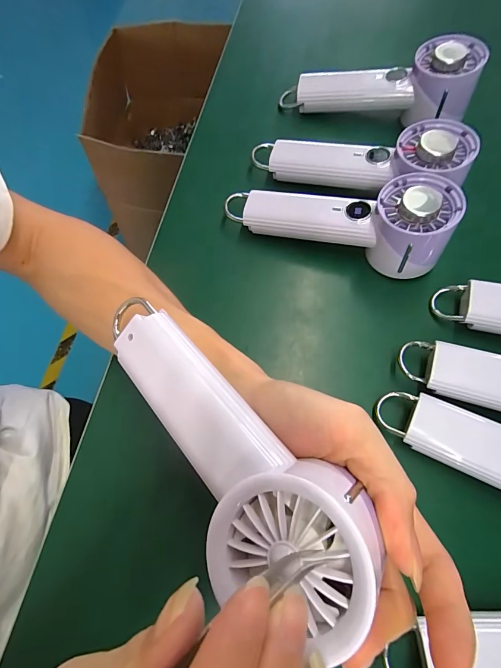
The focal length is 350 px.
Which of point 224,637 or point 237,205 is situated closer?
point 224,637

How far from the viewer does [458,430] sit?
245 millimetres

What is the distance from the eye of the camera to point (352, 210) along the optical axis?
1.001 feet

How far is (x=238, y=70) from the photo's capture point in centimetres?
44.0

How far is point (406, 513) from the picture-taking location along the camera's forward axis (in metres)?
0.135

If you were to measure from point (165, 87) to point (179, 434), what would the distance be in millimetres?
1243

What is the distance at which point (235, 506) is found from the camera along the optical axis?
0.136 meters

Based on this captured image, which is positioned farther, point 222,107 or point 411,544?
point 222,107

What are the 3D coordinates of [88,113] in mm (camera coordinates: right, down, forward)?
(-531, -718, 1143)

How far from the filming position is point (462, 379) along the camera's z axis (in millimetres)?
264

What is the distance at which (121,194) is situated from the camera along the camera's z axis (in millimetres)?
915

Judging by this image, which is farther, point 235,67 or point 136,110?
point 136,110

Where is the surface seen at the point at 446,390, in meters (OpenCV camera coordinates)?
(0.147, 0.043, 0.265)

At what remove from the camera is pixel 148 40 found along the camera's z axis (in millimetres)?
971

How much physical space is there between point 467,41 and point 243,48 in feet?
0.817

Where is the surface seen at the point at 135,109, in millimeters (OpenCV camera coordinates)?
(-379, -735, 1158)

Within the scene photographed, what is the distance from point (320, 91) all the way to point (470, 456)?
40.1 cm

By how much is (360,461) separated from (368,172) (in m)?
0.281

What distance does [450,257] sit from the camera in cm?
35.1

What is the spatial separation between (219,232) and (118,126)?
1098 mm

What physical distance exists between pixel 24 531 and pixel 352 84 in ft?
1.854

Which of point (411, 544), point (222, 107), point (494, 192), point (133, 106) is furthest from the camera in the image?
point (133, 106)

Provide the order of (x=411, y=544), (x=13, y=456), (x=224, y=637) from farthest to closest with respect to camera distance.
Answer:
(x=13, y=456) → (x=411, y=544) → (x=224, y=637)
